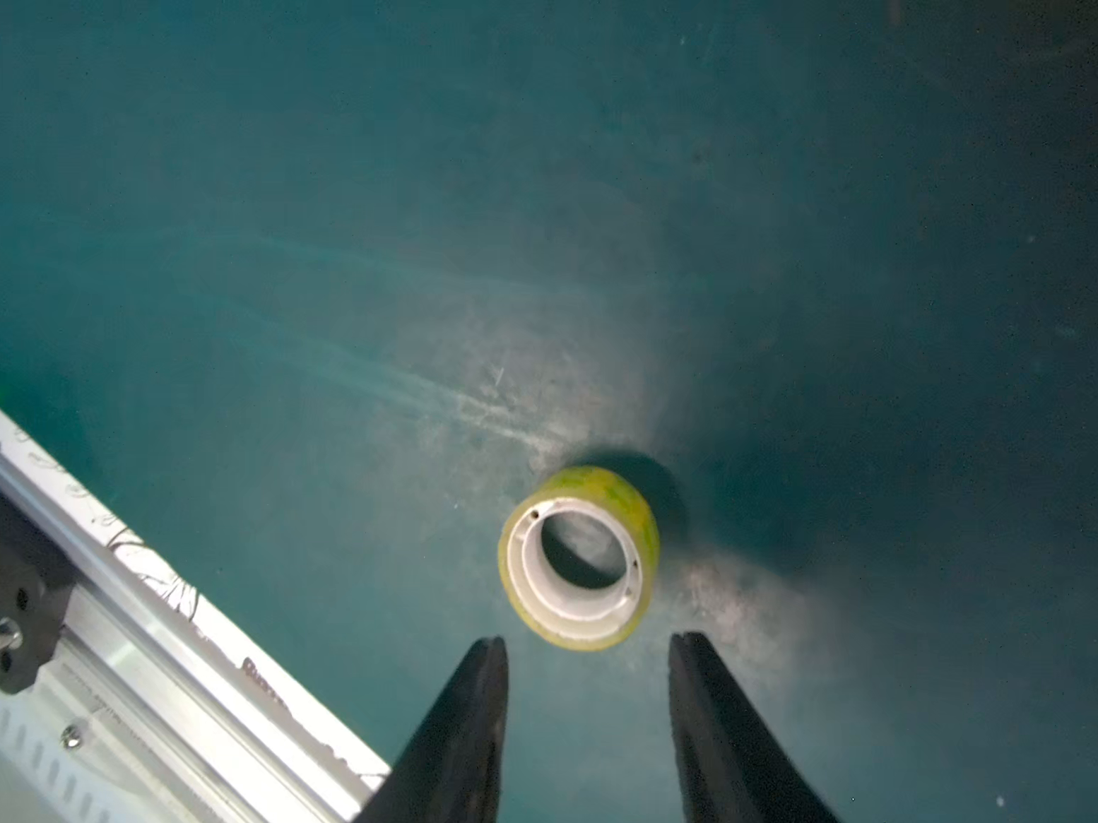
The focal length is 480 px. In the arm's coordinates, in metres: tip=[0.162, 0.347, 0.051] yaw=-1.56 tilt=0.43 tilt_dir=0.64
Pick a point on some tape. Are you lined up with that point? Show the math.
Tape: at (579, 557)
Spot straight below the gripper: (604, 611)
Gap right in the picture ≈ -0.011 m
Gap up in the picture ≈ 0.006 m
Picture right, in the arm's axes = (cos(yaw), sin(yaw)) = (cos(-1.56), sin(-1.56)) = (0.011, -1.000)
Picture up, in the arm's axes = (-sin(yaw), cos(yaw)) = (1.000, 0.011)
Move = gap right * picture right + gap up * picture up = -0.011 * (0.011, -1.000) + 0.006 * (1.000, 0.011) = (0.006, 0.011) m
Target = tip + move = (0.162, 0.347) + (0.006, 0.011) = (0.168, 0.358) m
Distance to move = sqrt(0.006^2 + 0.011^2) = 0.013 m
Lined up (within 0.02 m)? 0.013 < 0.02, so yes
